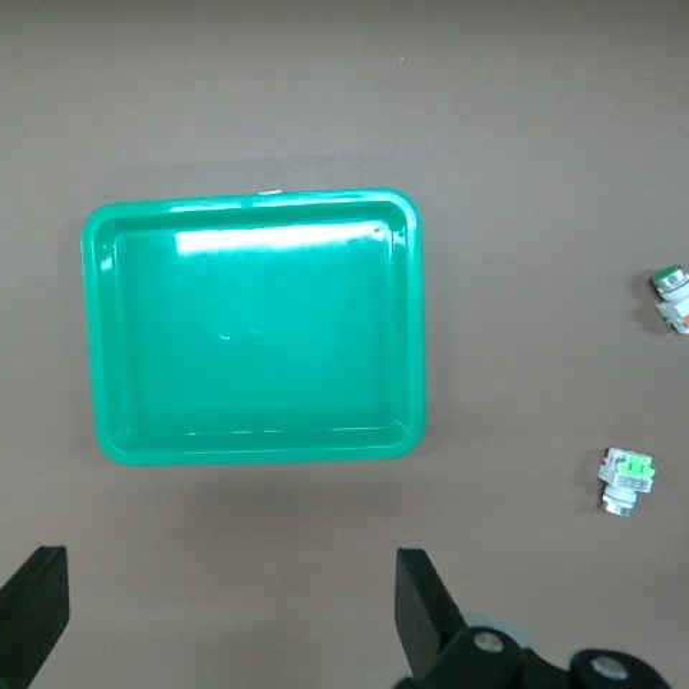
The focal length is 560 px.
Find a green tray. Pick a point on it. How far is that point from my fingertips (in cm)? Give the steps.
Where the fingertips would meet: pixel (233, 561), depth ≈ 16.4 cm
Green tray: pixel (256, 322), depth ≈ 57.5 cm
Forward = object depth − fingertip depth = 57.5 − 16.4 = 41.1 cm
Right of the fingertips ≈ -0.2 cm
Down from the fingertips ≈ -9.2 cm
Straight-line distance = √(forward² + right² + down²) = √(41.1² + (-0.2)² + (-9.2)²) = 42.1 cm
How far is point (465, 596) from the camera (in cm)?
59.1
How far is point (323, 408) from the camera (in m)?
0.581
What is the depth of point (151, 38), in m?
0.553
